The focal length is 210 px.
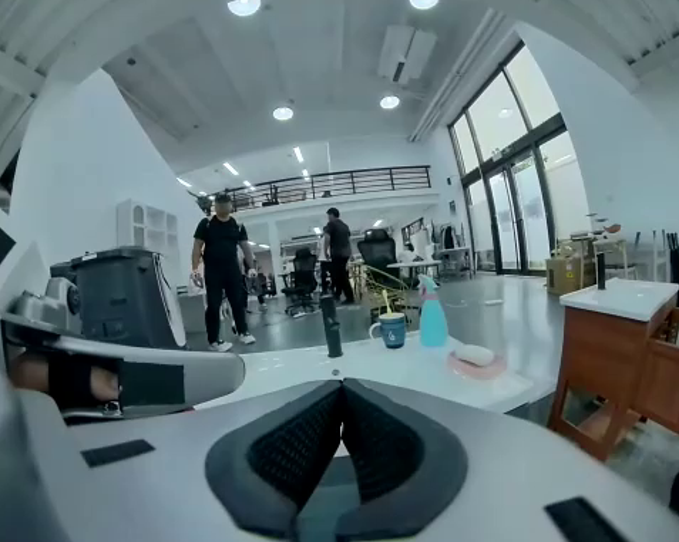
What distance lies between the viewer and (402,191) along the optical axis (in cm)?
577.9

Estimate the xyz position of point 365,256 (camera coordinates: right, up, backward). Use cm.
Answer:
(30.2, 16.9, -251.5)

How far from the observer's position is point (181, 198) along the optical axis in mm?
3138

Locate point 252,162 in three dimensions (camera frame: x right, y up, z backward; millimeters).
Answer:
(-2592, 3222, -5797)

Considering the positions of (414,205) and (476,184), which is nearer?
(476,184)

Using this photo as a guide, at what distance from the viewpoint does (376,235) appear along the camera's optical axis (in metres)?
2.587

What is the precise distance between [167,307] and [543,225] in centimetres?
514.3

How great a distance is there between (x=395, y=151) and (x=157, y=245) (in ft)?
20.506

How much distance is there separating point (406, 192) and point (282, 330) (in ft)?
16.676

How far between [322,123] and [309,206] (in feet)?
7.834

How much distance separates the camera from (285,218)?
5937mm

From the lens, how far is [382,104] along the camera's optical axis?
4.521m

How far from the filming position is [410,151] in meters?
5.822

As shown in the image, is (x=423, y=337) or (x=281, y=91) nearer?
(x=423, y=337)

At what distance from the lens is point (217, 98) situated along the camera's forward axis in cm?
400.4

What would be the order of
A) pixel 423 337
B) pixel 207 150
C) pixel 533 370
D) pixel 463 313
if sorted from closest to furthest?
pixel 423 337 < pixel 533 370 < pixel 463 313 < pixel 207 150

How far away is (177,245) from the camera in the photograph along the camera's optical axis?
286.0cm

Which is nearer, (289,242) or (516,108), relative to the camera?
(516,108)

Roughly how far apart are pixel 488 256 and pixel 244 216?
6594 millimetres

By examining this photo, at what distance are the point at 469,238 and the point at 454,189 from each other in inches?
50.90

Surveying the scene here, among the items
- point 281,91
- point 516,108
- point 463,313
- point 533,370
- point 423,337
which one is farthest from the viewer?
point 281,91

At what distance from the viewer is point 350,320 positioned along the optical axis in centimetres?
256.3

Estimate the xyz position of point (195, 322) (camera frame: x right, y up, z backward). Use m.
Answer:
(-2.043, -0.719, -2.694)
